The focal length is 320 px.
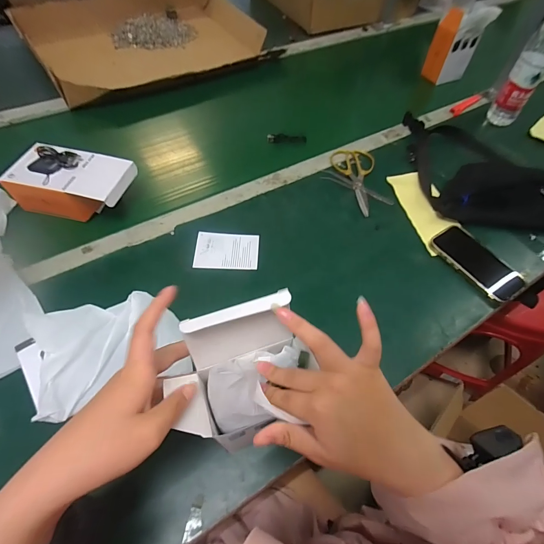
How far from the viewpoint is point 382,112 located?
121.0 cm

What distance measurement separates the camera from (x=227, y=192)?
588mm

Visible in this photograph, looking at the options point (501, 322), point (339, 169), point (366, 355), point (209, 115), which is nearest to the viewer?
point (366, 355)

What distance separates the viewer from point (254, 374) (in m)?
0.289

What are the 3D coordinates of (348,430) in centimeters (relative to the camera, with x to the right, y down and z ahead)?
(5.5, 11.5, 21.6)

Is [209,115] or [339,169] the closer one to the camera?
[339,169]

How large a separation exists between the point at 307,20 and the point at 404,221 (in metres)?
0.724

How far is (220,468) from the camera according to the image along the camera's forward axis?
1.068 ft

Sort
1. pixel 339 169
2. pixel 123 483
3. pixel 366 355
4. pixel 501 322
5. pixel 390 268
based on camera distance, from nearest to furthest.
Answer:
pixel 366 355 < pixel 123 483 < pixel 390 268 < pixel 339 169 < pixel 501 322

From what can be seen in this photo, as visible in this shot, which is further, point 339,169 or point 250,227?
point 339,169

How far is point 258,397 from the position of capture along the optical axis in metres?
0.227

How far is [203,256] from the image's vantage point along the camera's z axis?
0.502m

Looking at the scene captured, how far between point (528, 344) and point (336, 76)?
946 mm

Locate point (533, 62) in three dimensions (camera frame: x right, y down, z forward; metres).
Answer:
(0.527, -0.418, 0.644)

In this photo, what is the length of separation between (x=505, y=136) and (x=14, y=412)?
1.033m

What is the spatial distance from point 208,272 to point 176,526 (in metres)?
0.313

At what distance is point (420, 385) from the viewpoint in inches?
39.33

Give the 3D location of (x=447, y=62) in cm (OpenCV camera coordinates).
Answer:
(44.5, -52.3, 82.0)

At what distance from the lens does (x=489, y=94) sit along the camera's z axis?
2.660 feet

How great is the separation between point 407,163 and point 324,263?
1.112 ft

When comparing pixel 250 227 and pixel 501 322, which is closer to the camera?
pixel 250 227

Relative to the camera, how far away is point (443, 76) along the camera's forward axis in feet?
2.770

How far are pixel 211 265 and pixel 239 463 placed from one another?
0.912ft
